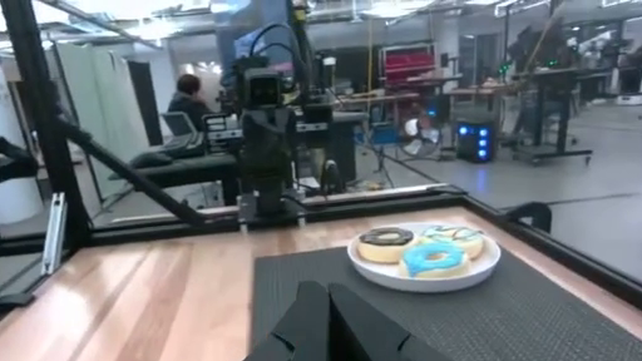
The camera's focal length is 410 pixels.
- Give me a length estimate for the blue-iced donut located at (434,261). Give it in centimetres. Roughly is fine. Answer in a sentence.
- The actual length of the blue-iced donut located at (434,261) is close to 8 cm.
